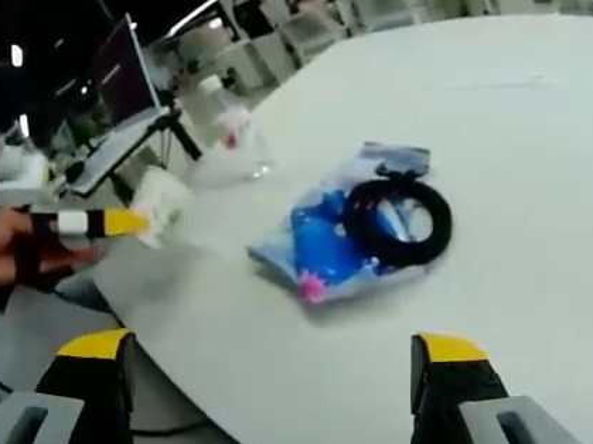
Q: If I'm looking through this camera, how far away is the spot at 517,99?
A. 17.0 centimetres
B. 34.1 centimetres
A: B
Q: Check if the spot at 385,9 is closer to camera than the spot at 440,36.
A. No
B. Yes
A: A
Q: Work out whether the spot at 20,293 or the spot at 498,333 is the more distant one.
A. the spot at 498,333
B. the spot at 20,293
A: B
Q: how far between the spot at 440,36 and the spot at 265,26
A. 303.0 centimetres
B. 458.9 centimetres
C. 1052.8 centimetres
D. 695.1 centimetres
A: A
